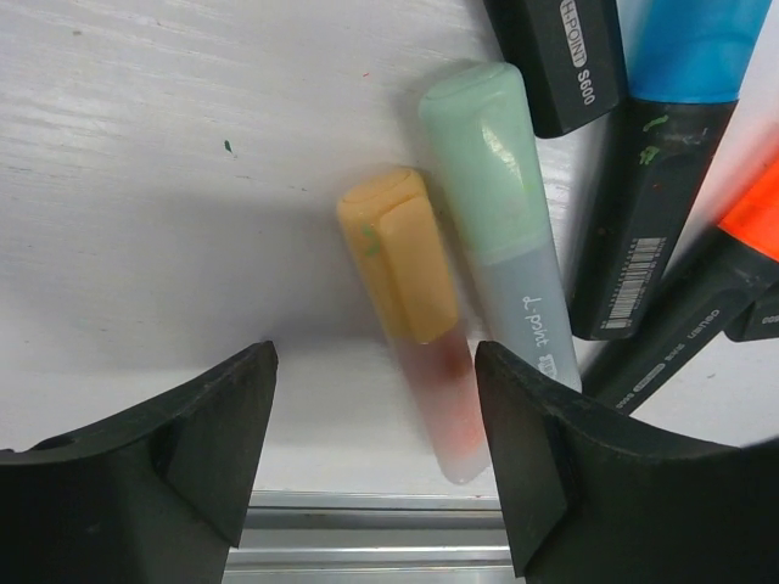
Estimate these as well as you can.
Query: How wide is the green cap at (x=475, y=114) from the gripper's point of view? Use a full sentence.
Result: Width-wise, the green cap at (x=475, y=114) comes in at 22 millimetres.
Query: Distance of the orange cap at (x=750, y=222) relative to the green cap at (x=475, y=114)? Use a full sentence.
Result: distance from the green cap at (x=475, y=114) to the orange cap at (x=750, y=222) is roughly 92 millimetres
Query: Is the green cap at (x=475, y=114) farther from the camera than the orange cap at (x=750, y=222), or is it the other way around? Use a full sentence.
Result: In this photo, of the green cap at (x=475, y=114) and the orange cap at (x=750, y=222), the more distant one is the orange cap.
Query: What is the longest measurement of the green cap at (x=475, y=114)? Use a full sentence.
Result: The span of the green cap at (x=475, y=114) along its longest direction is 46 millimetres.
